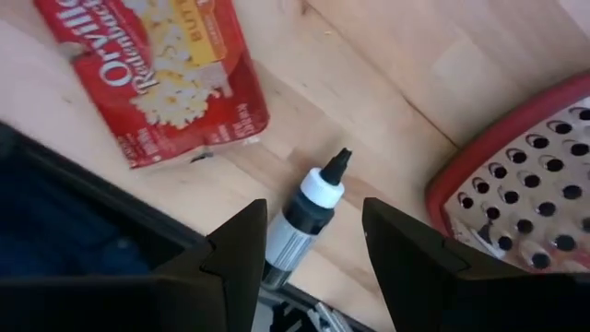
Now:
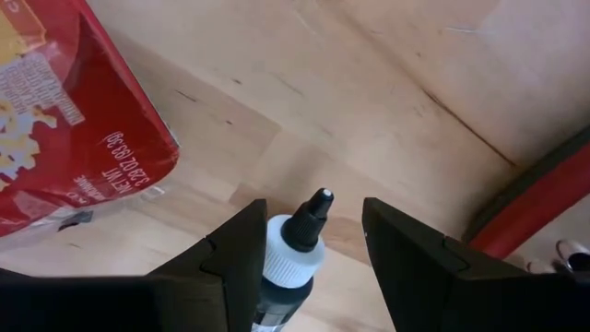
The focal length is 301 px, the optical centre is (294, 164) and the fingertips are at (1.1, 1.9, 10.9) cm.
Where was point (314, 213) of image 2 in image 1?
[340, 161]
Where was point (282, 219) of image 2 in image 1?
[319, 168]
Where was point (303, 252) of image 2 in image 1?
[331, 186]
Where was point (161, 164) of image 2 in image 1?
[262, 123]
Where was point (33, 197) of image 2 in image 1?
[194, 134]
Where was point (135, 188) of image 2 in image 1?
[246, 135]
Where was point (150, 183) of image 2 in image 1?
[254, 134]
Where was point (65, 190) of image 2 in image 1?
[212, 132]
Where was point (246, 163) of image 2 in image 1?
[301, 134]
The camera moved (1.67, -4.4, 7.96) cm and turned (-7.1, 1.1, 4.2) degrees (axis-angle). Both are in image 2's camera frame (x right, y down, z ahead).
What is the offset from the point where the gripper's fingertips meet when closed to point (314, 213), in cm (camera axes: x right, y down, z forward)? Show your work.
Same point in image 1: (340, 161)
Lens distortion: small
Without the rotation = (340, 161) rotated by (7.1, -1.1, -4.2) degrees = (333, 120)
Parallax in y = 120 - 213 = -93 px
Pixels from centre = 120 - 164 = -44 px
Depth = (focal length · move down - pixels from centre · move ahead) / parallax = (301 · (-4.4) - (-44) · 7.96) / (-93) = (-1324.4 - (-350.24)) / (-93) = -974.16 / (-93) = 10.5 cm
Right of the camera = (x - centre x) · depth / focal length = (314 - 294) · 10.5 / 301 = 0.7 cm
Down from the camera = (y - centre y) · depth / focal length = (213 - 164) · 10.5 / 301 = 1.7 cm
From the fingertips = (right, down, depth) - fingertips = (0.7, 1.7, 10.5) - (1.1, 1.9, 10.9) = (-0.4, -0.2, -0.4) cm
Between the fingers? yes
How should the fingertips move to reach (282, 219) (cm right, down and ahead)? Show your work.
Same point in image 1: (319, 168)
Lens distortion: small
Without the rotation = (319, 168) rotated by (7.1, -1.1, -4.2) degrees = (312, 129)
Parallax in y = 129 - 219 = -90 px
Pixels from centre = 129 - 164 = -35 px
Depth = (focal length · move down - pixels from centre · move ahead) / parallax = (301 · (-4.4) - (-35) · 7.96) / (-90) = (-1324.4 - (-278.6)) / (-90) = -1045.8 / (-90) = 11.6 cm
Right of the camera = (x - centre x) · depth / focal length = (282 - 294) · 11.6 / 301 = -0.5 cm
Down from the camera = (y - centre y) · depth / focal length = (219 - 164) · 11.6 / 301 = 2.1 cm
From the fingertips = (right, down, depth) - fingertips = (-0.5, 2.1, 11.6) - (1.1, 1.9, 10.9) = (-1.6, 0.2, 0.7) cm
Between the fingers? maybe
